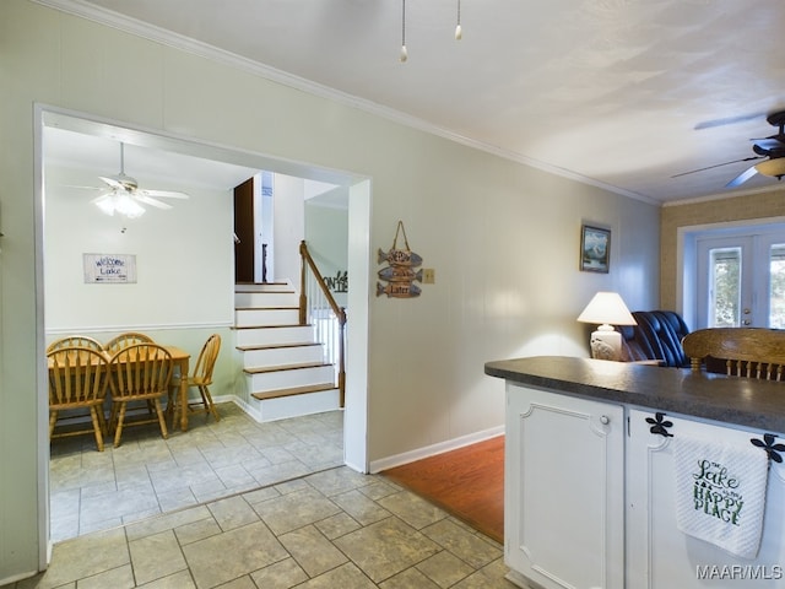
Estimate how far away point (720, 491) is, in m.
1.154
